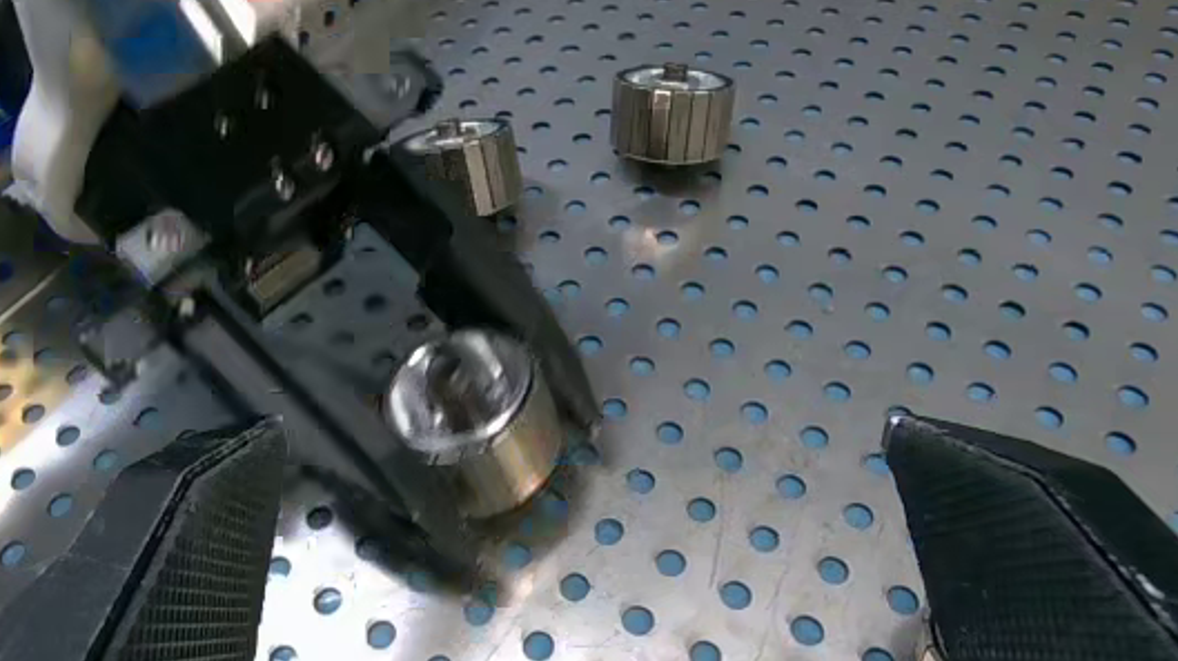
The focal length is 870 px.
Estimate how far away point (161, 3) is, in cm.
11.2
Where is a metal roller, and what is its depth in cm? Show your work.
Pixel: (671, 114)
Endpoints: (613, 113), (731, 113)
Apparent span = 731 - 613 = 118 px
Real span ≈ 3.5 cm
Distance = focal length * real span / apparent span = 870 * 3.5 / 118 = 25.8 cm
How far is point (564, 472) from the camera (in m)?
0.20
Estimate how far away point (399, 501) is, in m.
0.17
